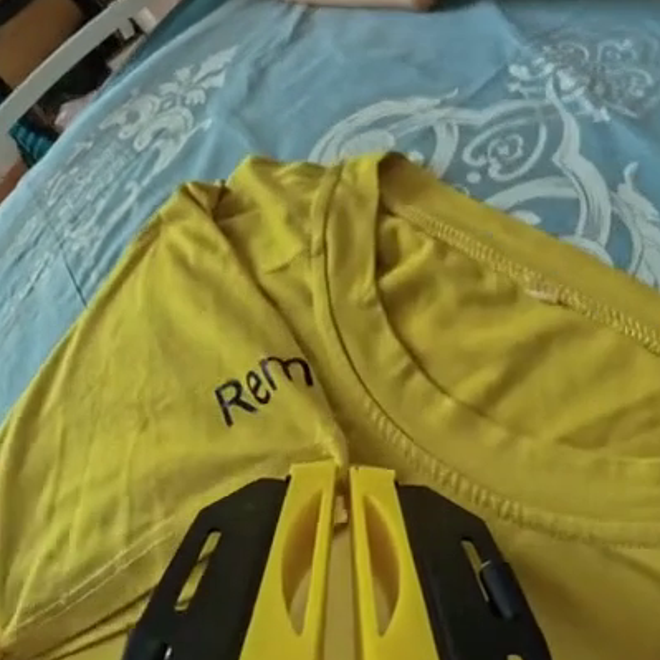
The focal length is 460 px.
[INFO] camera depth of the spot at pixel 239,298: 10.2 in
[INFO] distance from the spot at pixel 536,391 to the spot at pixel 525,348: 0.8 in
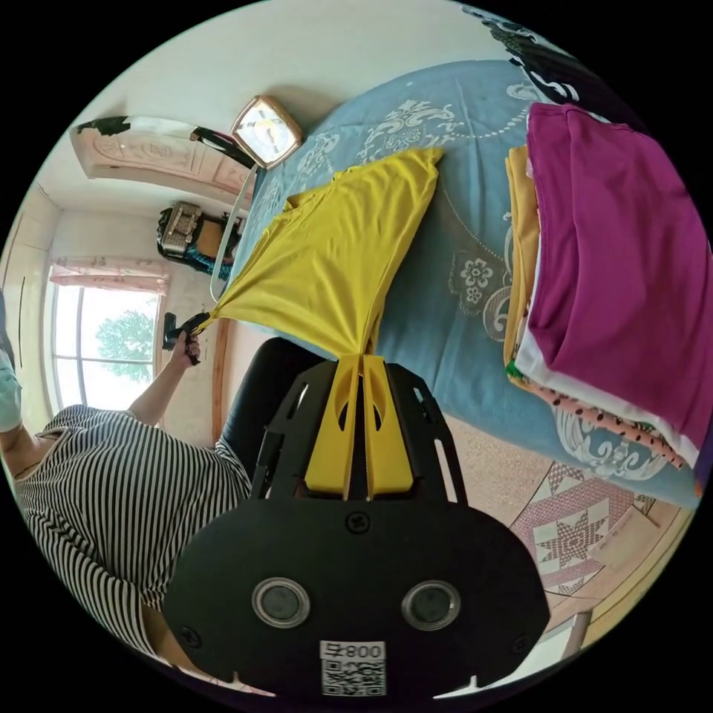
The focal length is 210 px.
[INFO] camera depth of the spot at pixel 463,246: 9.1 in
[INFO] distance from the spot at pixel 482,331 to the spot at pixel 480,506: 32.0 in
